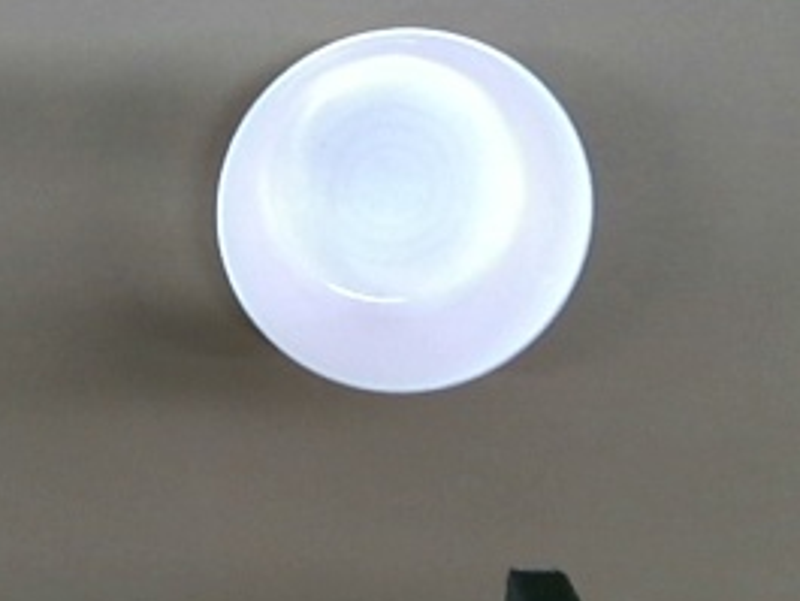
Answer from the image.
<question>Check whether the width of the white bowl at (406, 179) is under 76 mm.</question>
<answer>no</answer>
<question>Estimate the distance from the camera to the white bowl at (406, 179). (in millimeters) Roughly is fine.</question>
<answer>413</answer>
